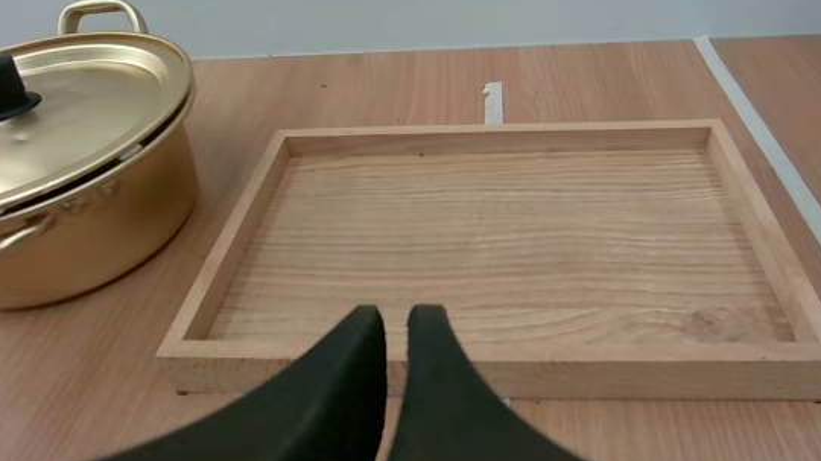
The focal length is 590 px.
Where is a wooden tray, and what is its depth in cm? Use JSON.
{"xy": [601, 259], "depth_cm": 27.6}
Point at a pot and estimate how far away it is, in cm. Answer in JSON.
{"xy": [84, 163], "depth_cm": 25.2}
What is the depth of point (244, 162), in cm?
37.3
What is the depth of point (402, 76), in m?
0.45
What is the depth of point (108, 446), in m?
0.23
